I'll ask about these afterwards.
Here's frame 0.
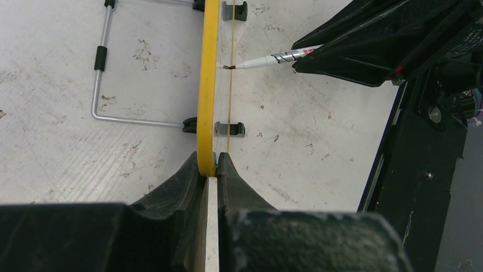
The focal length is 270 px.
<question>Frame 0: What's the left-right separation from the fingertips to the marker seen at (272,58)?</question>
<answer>right: 5.1 centimeters</answer>
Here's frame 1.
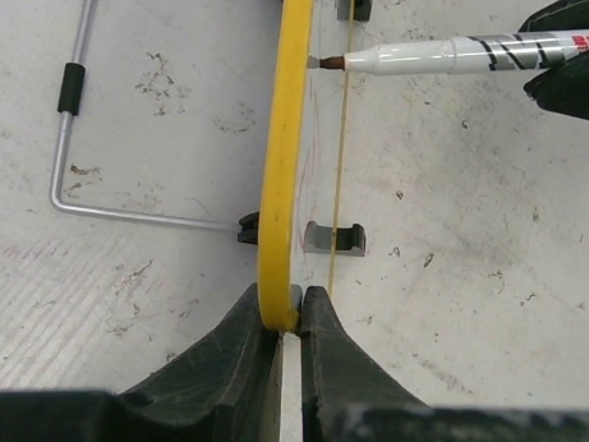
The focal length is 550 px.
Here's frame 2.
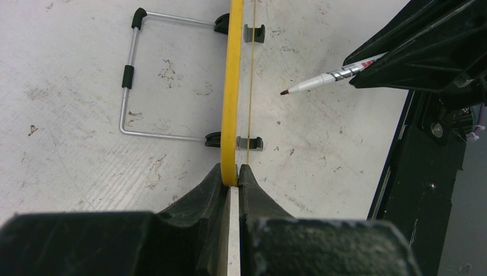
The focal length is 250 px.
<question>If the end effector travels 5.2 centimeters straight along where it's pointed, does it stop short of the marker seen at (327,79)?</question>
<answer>yes</answer>
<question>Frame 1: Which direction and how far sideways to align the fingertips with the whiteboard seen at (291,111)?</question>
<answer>right: 0.2 centimeters</answer>
